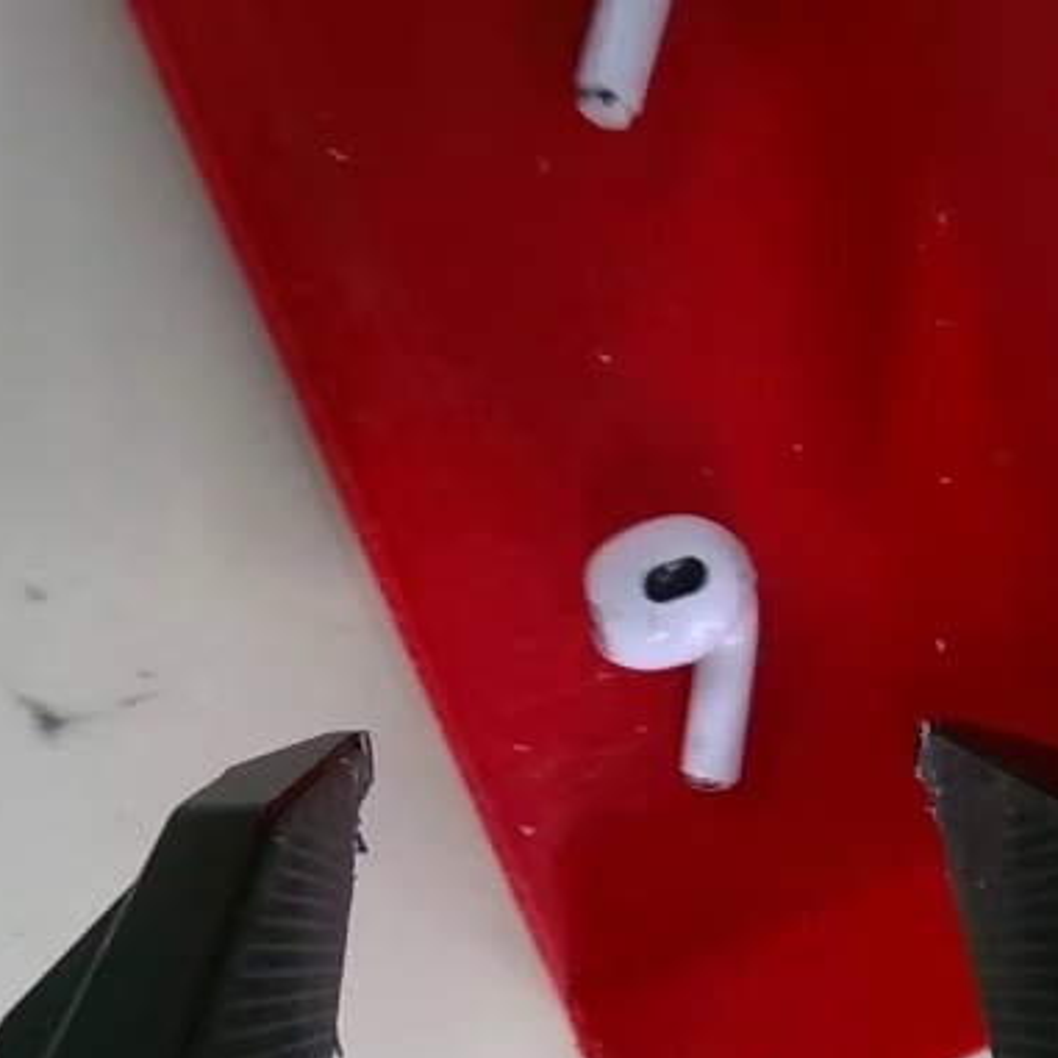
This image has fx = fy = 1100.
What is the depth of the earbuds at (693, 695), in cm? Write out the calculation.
Physical span ≈ 3.8 cm
Endpoints: (657, 521), (713, 790)
Apparent span = √((713 - 657)² + (790 - 521)²) = 275 px
Depth = focal length · physical span / apparent span = 1100 · 3.8 / 275 = 15.2 cm
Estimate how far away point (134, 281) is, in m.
0.139
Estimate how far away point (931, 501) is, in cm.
16.0
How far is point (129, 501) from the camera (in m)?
0.146
